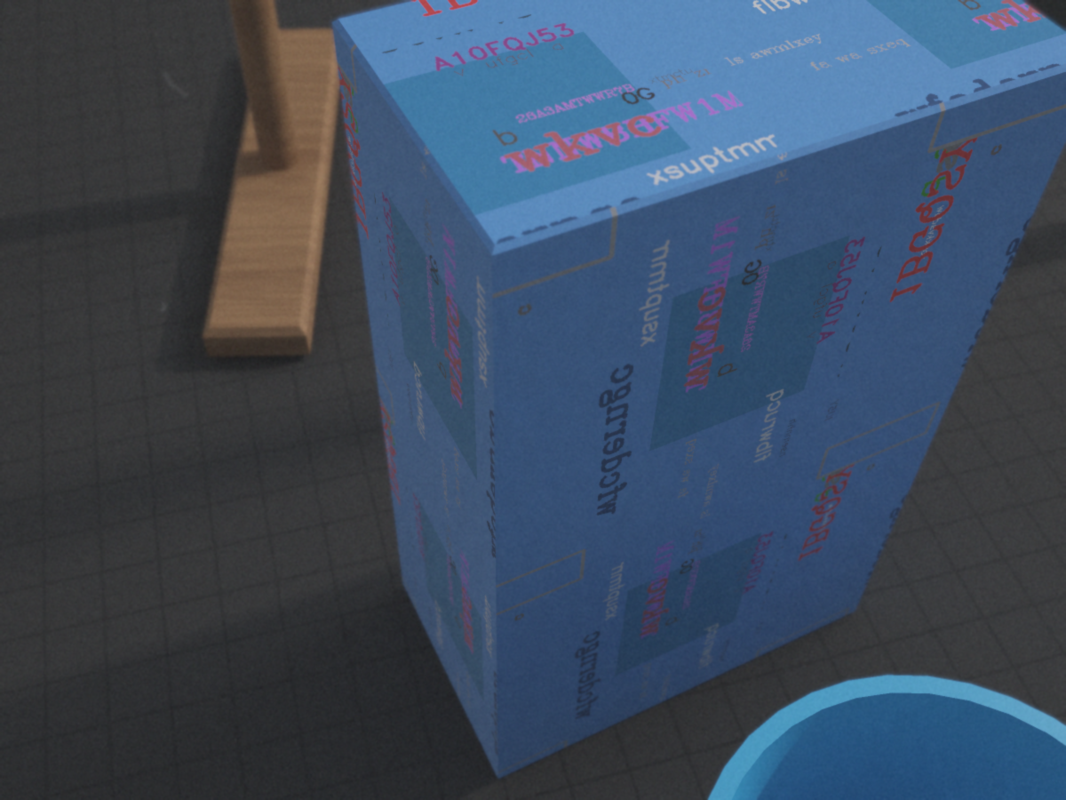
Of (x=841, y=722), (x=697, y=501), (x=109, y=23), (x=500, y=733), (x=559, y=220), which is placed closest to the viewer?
(x=559, y=220)

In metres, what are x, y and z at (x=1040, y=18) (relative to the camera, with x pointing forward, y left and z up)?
(0.178, -0.078, 0.058)

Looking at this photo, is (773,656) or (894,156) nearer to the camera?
(894,156)

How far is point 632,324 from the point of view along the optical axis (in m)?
0.17

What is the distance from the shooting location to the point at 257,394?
33.8 cm

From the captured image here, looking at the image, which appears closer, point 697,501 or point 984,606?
point 697,501

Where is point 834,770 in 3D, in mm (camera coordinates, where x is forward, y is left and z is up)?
(196, -51, -62)

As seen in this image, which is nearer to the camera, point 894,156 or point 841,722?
point 894,156

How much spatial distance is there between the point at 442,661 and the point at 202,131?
0.760 feet

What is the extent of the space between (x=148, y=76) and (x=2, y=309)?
0.12 m

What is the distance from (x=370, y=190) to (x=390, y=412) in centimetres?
6.0

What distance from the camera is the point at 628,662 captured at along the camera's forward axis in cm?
25.1

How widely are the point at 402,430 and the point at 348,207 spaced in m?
0.18

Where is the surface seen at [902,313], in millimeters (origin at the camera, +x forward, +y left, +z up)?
(198, -63, 15)

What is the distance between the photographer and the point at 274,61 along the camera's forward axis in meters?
0.36

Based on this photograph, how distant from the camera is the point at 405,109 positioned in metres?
0.16

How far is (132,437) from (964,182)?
23.6cm

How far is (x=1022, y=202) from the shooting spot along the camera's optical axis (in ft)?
0.62

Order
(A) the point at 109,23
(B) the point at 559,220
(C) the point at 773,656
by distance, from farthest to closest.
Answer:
1. (A) the point at 109,23
2. (C) the point at 773,656
3. (B) the point at 559,220

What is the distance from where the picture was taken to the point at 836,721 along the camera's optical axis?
18.5 centimetres

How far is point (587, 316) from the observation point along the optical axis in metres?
0.16

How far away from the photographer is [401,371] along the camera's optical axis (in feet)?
0.70

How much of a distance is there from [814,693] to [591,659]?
0.220 feet
